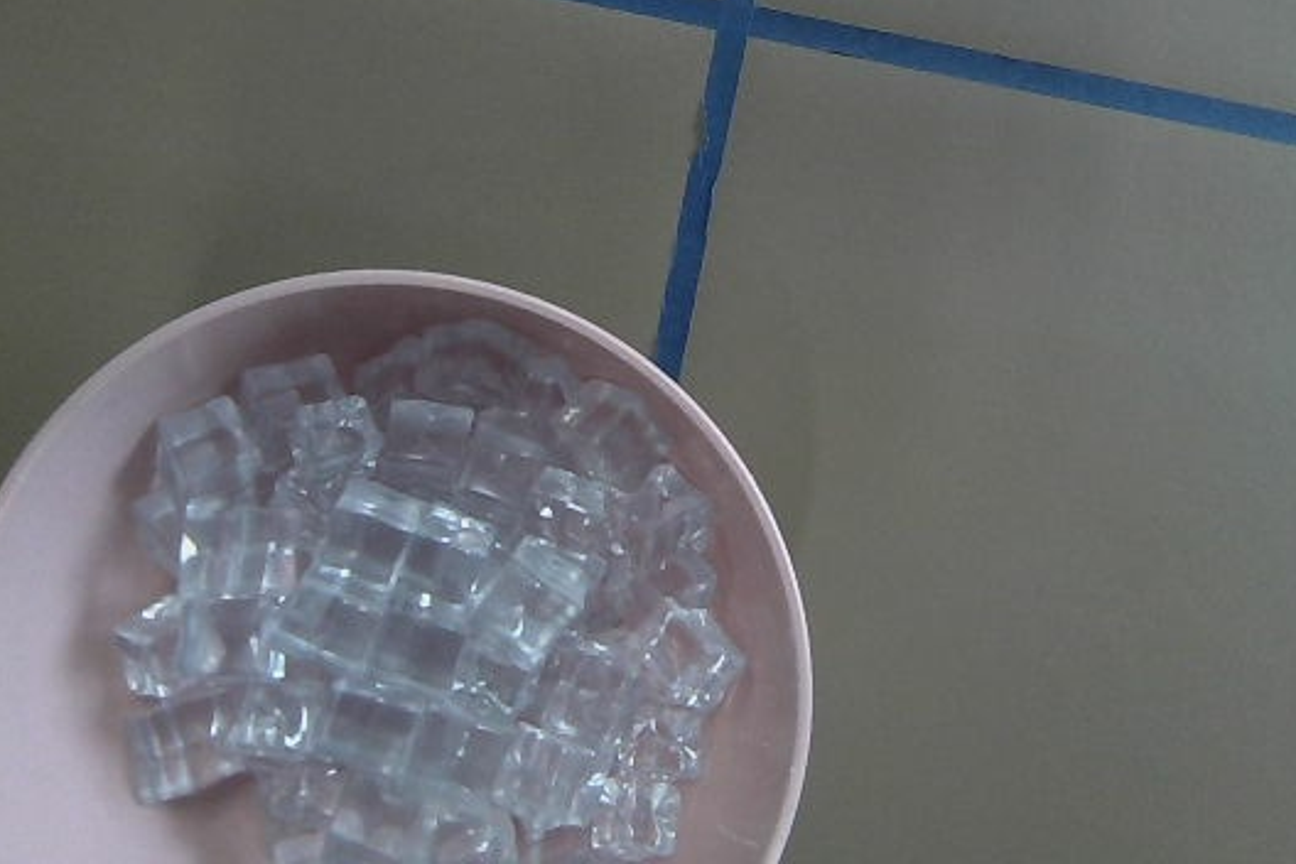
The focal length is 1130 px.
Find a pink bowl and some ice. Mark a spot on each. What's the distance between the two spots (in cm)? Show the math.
Pink bowl: at (57, 570), depth ≈ 28.8 cm
Ice: at (177, 754), depth ≈ 30.6 cm
Gap across the image ≈ 5.9 cm
Depth gap = 30.6 - 28.8 = 1.8 cm
Straight-line distance = √(gap across the image² + depth gap²) = √(5.9² + 1.8²) = 6.2 cm
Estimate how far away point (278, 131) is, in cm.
36.2
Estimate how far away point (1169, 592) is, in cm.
37.3
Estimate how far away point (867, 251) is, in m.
0.37
